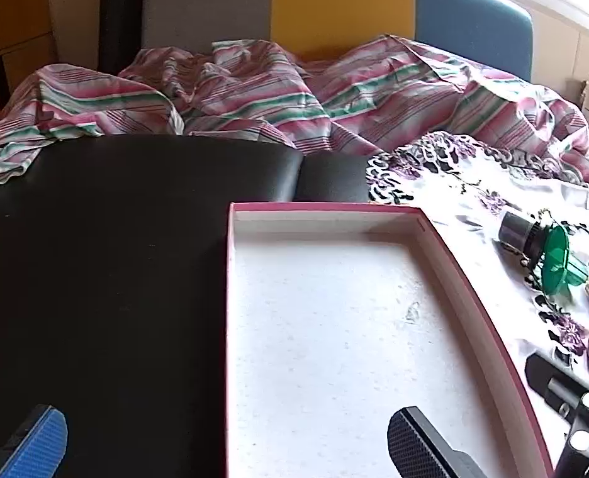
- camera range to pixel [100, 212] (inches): 15.2
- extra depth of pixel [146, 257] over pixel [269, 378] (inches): 3.7
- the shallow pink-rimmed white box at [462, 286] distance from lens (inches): 11.5
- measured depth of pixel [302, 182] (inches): 18.5
